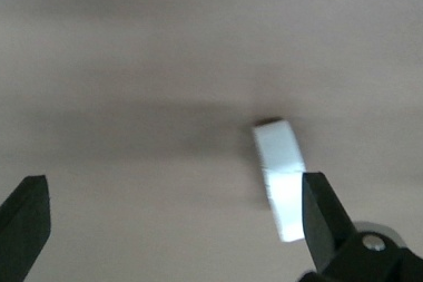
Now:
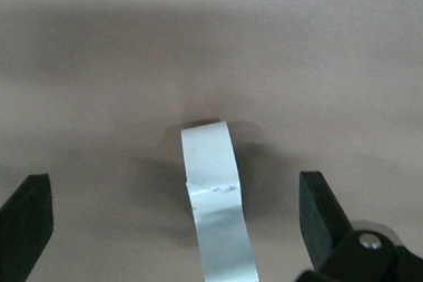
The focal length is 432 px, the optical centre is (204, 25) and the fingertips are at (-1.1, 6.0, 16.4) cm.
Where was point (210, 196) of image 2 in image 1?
[280, 177]
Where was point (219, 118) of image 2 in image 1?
[282, 117]
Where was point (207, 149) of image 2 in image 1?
[276, 144]
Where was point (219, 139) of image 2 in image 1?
[285, 134]
